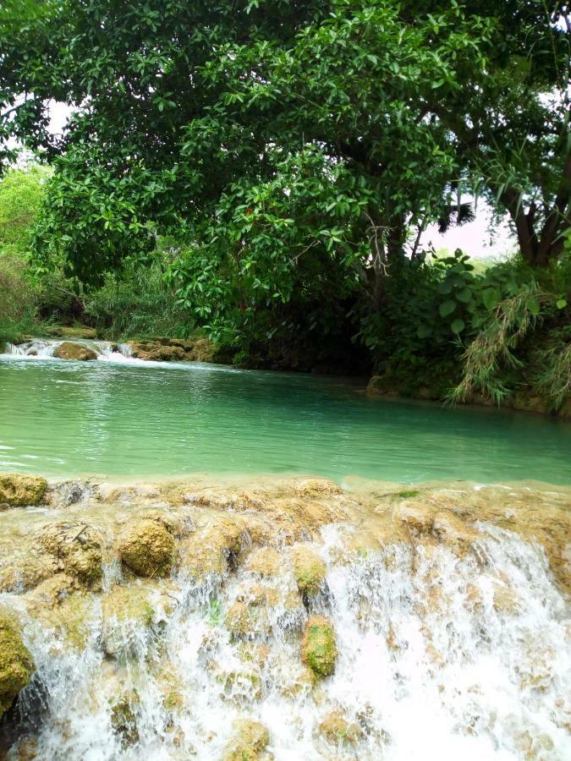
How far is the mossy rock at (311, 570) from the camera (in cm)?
369.7
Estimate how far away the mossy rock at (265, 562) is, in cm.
373.6
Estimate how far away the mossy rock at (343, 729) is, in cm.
311.5
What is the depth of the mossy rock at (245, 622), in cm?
345.3
